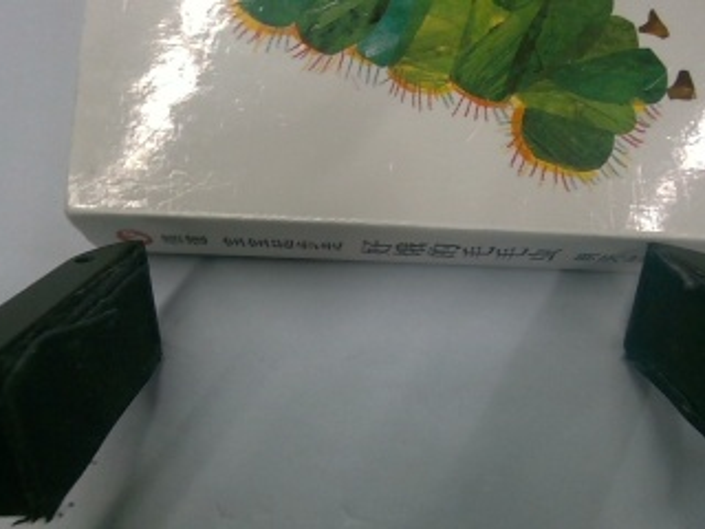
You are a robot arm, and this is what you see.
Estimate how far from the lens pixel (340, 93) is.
0.082m
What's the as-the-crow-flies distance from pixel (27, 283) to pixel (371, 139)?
0.074m
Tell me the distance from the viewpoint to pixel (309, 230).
0.085m
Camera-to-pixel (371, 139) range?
0.087m
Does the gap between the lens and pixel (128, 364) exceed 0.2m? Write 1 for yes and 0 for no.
0
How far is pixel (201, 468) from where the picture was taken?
0.082m
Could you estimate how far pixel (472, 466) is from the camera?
0.083m
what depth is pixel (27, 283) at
0.096m
